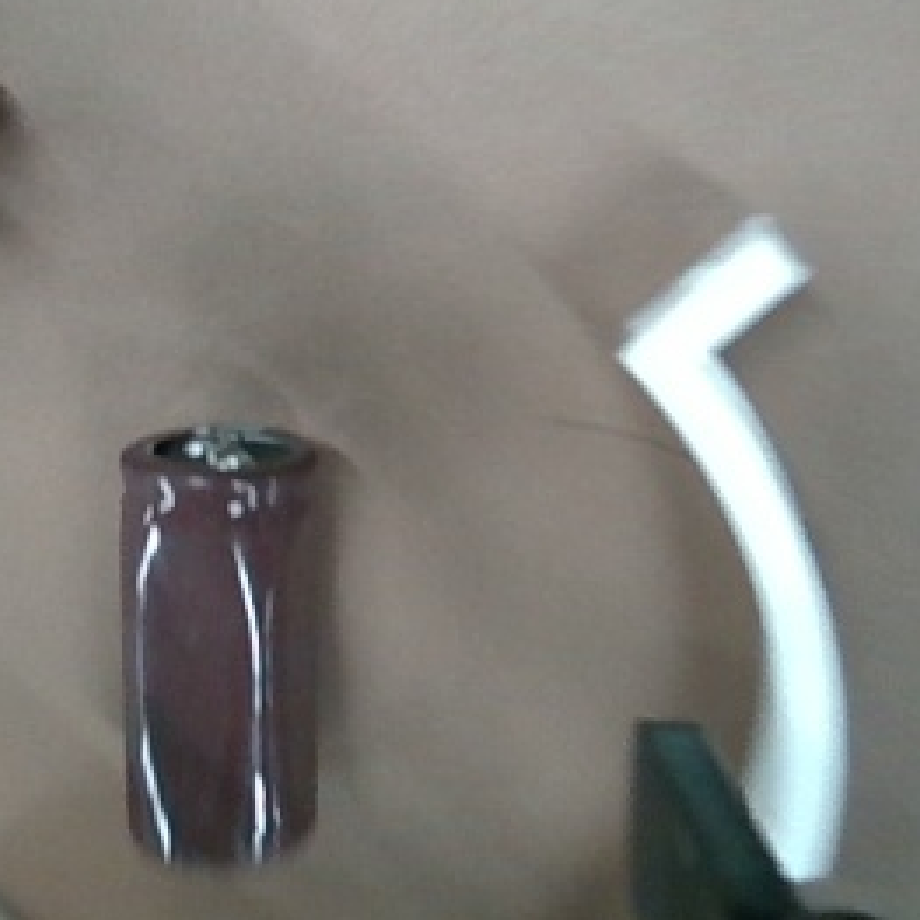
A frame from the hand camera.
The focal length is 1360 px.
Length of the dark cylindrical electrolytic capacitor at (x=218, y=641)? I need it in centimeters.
6.5 centimeters

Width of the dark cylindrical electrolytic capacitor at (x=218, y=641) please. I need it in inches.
1.2 inches

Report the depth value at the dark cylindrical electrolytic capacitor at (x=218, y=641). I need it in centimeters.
20.0 centimeters

